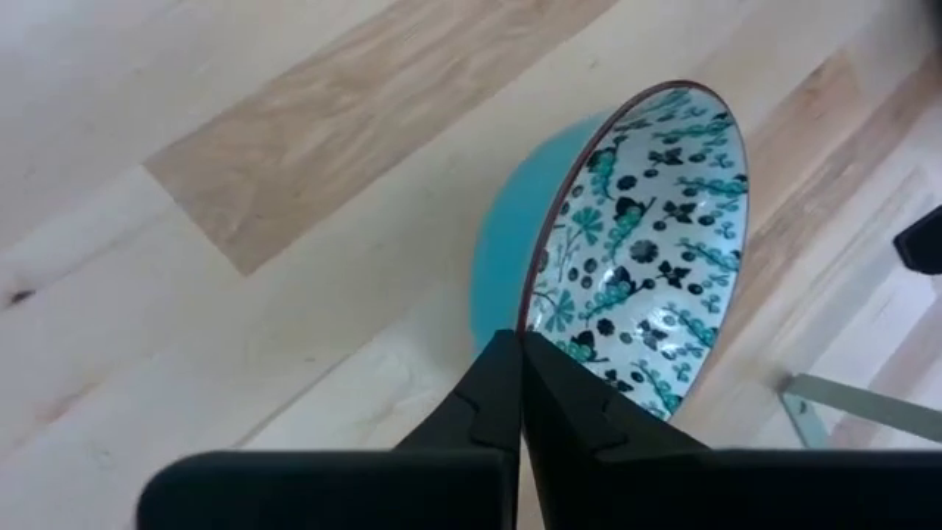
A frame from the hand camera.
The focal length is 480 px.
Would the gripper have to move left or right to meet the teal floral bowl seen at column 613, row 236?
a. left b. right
b. right
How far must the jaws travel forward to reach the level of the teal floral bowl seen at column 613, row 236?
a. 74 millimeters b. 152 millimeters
a. 74 millimeters
